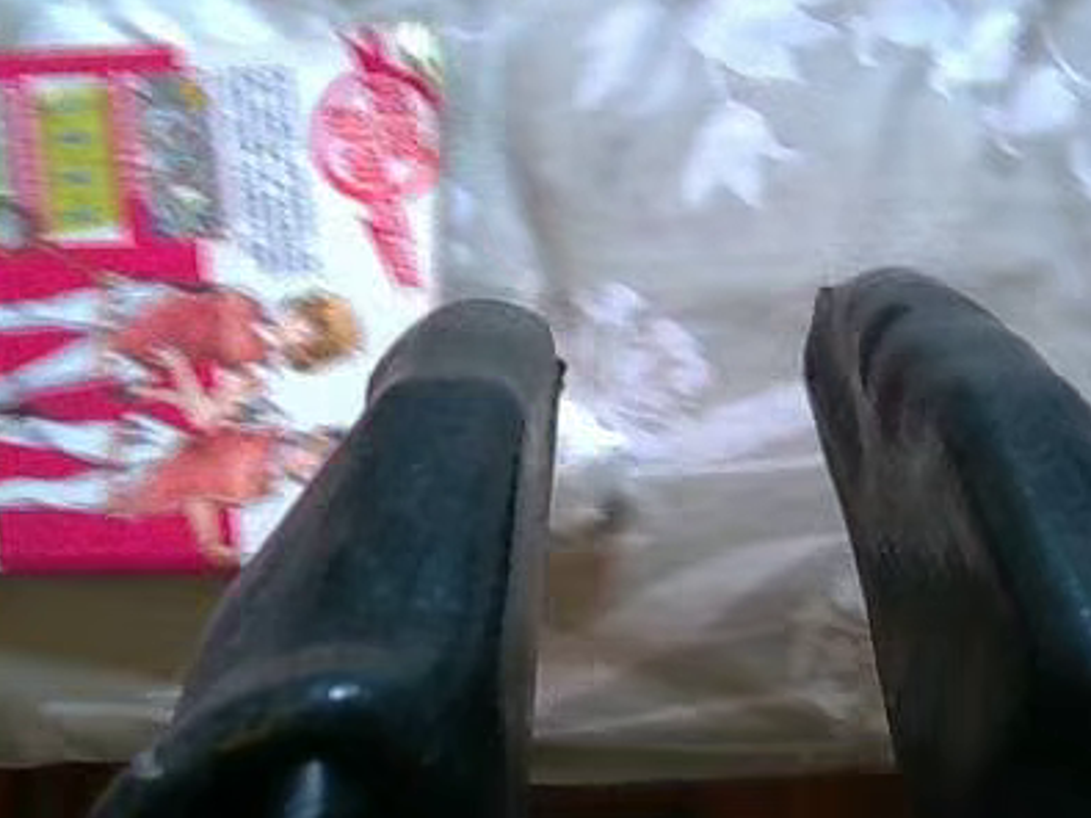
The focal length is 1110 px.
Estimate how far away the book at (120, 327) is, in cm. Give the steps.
True size ≈ 14.8 cm
Edge pixels: (120, 48), (120, 570)
Size in pixels = 570 − 48 = 522 px
Distance from the camera = focal length × true size ÷ size in pixels = 1110 × 14.8 ÷ 522 = 31.5 cm
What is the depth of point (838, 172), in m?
0.312
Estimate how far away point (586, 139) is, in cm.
31.8
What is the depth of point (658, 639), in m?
0.312
